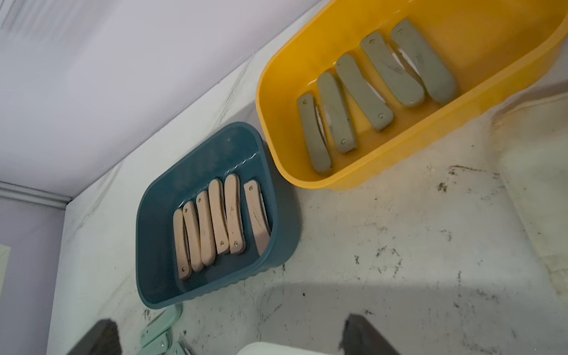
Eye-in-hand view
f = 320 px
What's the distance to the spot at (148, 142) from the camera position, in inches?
24.7in from the camera.
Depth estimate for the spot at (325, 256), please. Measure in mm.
The spot at (325, 256) sits about 348mm away.
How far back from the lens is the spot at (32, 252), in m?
About 0.716m.
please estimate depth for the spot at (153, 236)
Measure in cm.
45.8cm from the camera.
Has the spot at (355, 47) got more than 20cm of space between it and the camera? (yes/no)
Yes.
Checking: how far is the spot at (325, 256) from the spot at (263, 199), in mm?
Approximately 100mm.
